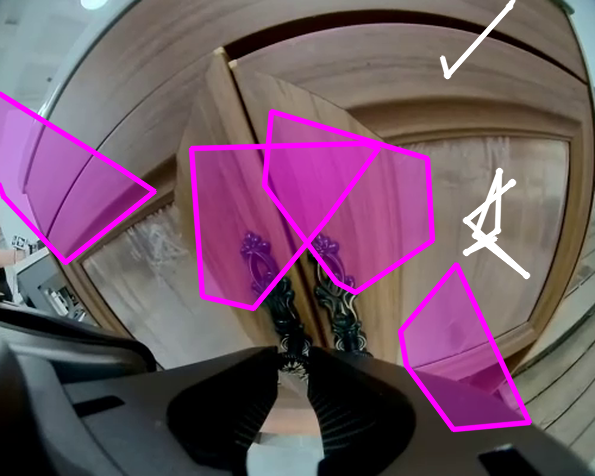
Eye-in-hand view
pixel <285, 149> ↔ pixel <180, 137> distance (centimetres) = 6.4
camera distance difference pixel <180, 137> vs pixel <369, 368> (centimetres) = 2.0
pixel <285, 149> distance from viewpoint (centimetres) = 6.6
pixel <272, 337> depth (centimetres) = 10.8
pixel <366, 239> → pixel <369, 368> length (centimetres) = 5.6
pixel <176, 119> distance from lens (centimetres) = 7.7
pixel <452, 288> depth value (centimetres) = 8.8
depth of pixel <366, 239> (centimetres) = 7.7
